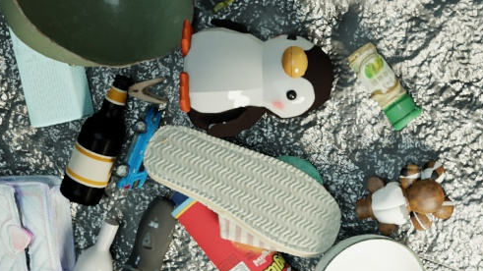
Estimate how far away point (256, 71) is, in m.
1.062
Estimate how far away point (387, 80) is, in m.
1.099
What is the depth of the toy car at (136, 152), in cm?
121.4
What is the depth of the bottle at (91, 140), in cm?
122.1
